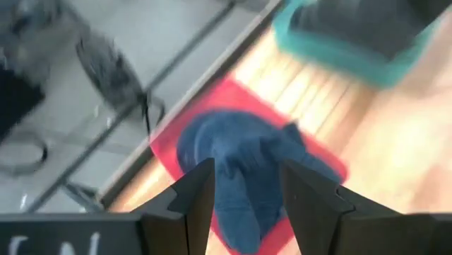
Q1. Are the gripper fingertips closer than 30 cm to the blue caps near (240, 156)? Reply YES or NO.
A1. YES

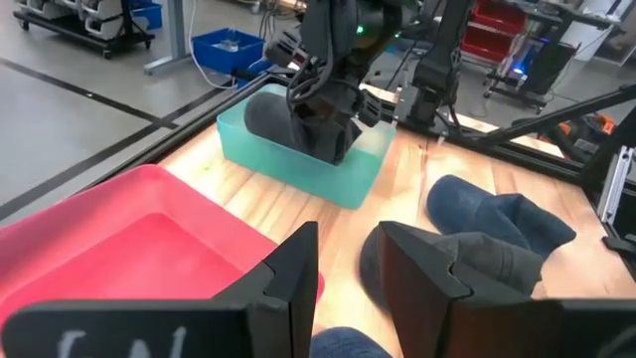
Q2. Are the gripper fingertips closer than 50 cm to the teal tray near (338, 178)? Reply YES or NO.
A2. YES

